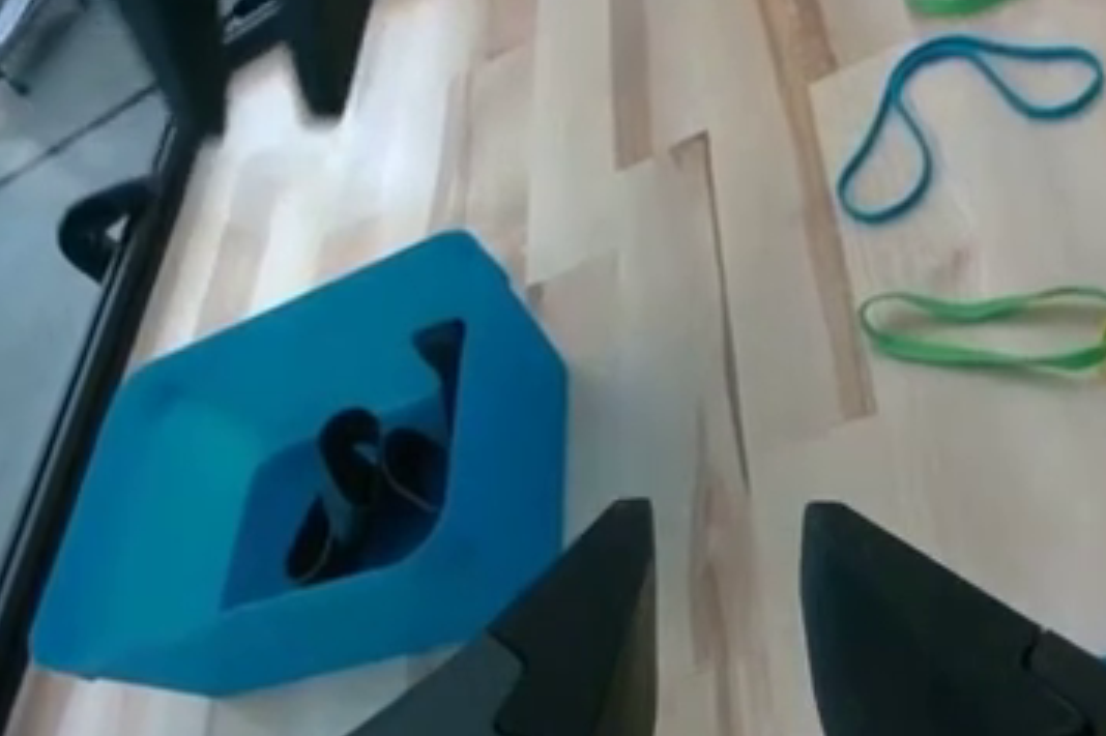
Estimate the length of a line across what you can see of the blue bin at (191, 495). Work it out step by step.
True span: about 20.2 cm
Opposite edges: (35, 623), (566, 385)
Apparent span = sqrt((566 - 35)^2 + (623 - 385)^2) = 582 px
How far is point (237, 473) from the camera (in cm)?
43.6
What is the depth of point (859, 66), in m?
0.38
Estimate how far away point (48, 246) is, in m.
2.97
